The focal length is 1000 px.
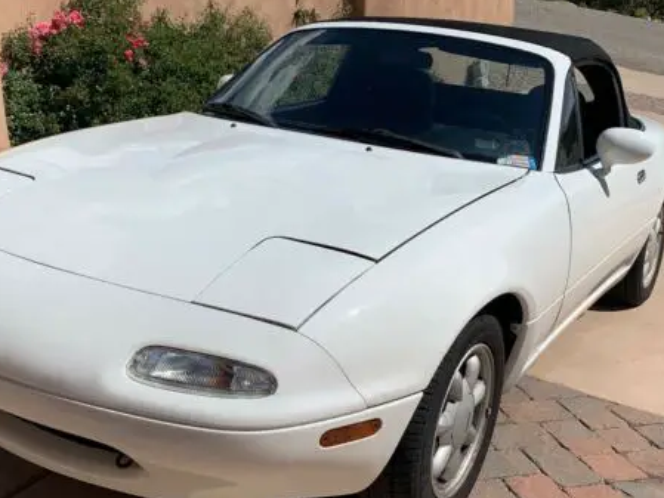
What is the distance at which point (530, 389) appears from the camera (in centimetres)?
431

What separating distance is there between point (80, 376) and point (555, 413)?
2.25 meters

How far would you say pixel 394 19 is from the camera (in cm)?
460

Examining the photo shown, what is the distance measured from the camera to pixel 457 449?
319 cm

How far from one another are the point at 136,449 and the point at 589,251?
2.13 meters

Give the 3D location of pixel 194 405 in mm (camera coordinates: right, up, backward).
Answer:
(-339, -387, -2459)

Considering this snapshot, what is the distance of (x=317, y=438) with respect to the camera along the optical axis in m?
2.55

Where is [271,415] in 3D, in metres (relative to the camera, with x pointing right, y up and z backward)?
(-0.15, -0.42, -2.48)

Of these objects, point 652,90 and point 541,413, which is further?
point 652,90

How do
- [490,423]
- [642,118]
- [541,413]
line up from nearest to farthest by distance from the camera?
1. [490,423]
2. [541,413]
3. [642,118]

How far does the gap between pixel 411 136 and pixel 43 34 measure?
15.6 feet

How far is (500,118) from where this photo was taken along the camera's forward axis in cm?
405

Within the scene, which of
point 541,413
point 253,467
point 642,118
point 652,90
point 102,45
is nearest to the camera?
point 253,467

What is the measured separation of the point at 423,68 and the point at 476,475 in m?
1.76

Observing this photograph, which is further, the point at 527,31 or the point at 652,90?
the point at 652,90

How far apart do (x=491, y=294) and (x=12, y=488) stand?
1659mm

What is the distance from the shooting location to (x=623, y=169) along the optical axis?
14.3ft

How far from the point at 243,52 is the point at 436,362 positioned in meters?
6.78

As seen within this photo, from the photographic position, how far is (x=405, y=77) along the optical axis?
4.19 m

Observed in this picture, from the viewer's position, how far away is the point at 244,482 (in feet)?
8.39

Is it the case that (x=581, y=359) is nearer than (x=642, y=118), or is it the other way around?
(x=581, y=359)

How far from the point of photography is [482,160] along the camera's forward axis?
3821 mm

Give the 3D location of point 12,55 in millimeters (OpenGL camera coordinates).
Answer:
(-2443, 1482, -7593)
